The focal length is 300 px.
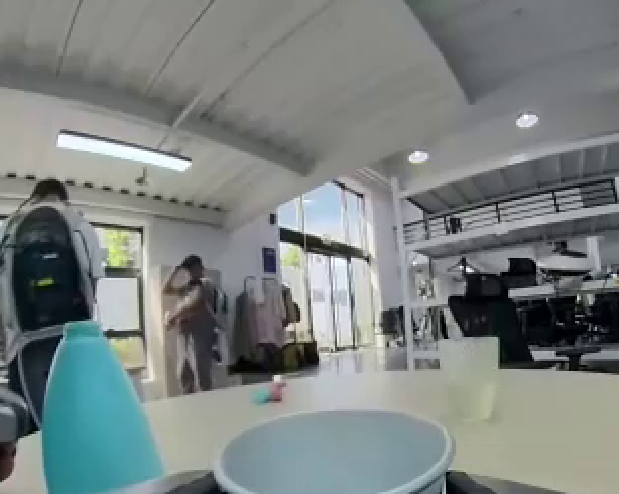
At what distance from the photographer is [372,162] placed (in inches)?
132.31

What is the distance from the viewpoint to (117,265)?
13.337 feet

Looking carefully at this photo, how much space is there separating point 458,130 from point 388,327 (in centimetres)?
431.8

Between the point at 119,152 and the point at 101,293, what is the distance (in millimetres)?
2275

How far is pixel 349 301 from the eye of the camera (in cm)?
606.7

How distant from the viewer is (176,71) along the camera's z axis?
2.299 metres

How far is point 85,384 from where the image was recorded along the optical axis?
0.486ft

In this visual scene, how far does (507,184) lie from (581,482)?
249.8cm

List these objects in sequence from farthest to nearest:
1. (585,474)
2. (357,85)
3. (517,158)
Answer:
1. (357,85)
2. (517,158)
3. (585,474)

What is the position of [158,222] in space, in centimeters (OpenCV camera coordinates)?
(-222.2, -42.6, 437.8)

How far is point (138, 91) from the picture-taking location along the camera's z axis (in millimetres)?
2408

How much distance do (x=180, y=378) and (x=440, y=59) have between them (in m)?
3.898

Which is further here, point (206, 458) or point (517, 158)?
point (517, 158)

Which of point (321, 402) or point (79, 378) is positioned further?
point (321, 402)

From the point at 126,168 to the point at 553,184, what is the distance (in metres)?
4.356

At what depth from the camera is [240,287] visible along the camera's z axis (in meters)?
5.056

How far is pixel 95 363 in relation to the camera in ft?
0.516

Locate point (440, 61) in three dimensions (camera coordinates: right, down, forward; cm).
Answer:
(93.1, -142.4, 210.8)

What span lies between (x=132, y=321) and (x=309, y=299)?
302.1cm

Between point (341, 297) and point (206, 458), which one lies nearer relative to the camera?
point (206, 458)

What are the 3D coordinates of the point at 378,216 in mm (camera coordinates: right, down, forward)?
(1501, -695, 6766)

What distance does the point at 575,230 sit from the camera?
1.756 m

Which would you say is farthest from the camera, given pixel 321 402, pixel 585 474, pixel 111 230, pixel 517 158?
pixel 111 230
